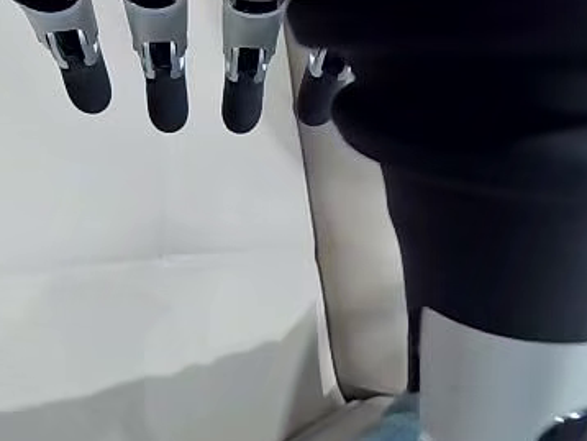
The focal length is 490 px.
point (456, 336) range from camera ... 2.7 inches.
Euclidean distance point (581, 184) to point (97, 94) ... 6.2 inches.
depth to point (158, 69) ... 6.5 inches.
